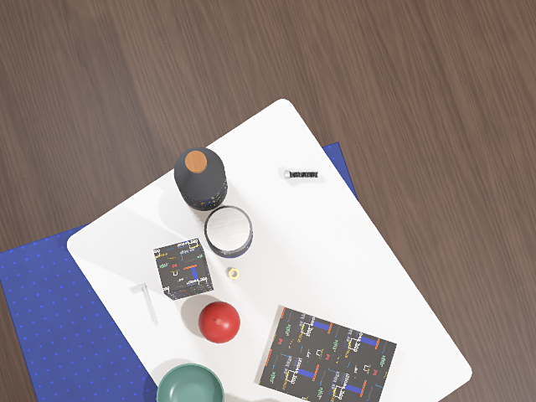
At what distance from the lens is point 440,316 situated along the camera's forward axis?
3.17m

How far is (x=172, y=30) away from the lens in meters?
3.24

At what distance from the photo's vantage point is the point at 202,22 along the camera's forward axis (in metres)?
3.24

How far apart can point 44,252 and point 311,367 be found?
462 mm

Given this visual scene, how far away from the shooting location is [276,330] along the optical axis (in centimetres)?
229.6

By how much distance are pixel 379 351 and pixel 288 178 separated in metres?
0.31

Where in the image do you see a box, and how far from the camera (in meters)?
[183,269], 2.101 meters

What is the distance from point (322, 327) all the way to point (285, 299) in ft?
0.24

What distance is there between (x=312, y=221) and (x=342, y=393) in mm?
277

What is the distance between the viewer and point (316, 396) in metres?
2.28

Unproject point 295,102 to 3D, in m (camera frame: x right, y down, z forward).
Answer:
(0.060, -0.218, 3.219)

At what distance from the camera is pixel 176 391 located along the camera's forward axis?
229.3 centimetres

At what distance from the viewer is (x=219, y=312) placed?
225.2cm

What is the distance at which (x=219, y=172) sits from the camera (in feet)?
6.99

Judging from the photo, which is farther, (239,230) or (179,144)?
(179,144)

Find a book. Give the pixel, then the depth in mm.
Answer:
[326, 361], 2291 mm

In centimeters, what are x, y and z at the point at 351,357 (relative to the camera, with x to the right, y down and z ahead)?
(13.1, 24.6, 229.1)

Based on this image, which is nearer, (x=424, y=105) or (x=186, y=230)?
(x=186, y=230)
